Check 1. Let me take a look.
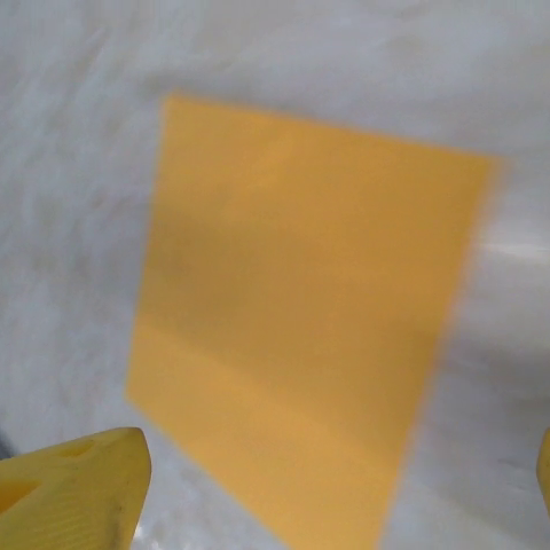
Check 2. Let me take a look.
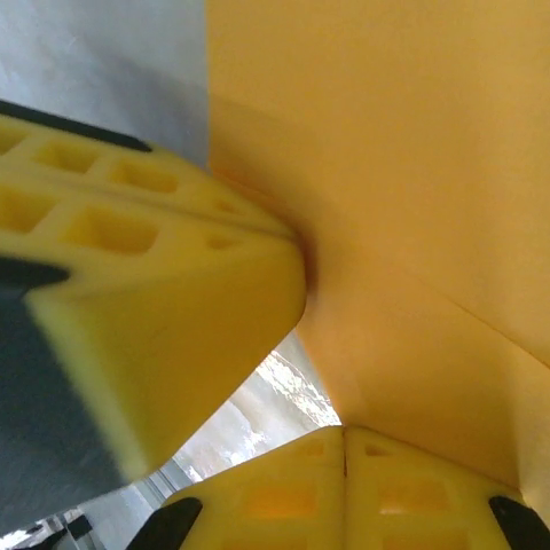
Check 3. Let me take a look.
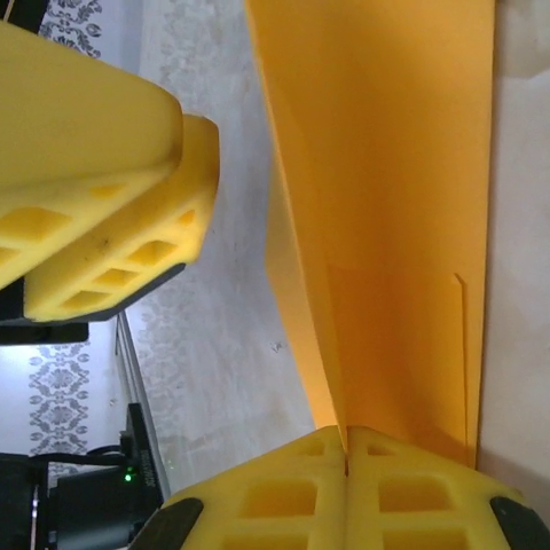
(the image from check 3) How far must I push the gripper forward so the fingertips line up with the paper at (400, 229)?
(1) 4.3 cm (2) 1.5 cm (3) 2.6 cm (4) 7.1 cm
3
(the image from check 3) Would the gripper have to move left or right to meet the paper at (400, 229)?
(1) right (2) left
1
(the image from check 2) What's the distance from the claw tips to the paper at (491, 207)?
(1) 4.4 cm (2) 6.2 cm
2
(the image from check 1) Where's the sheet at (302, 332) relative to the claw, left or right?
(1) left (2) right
1
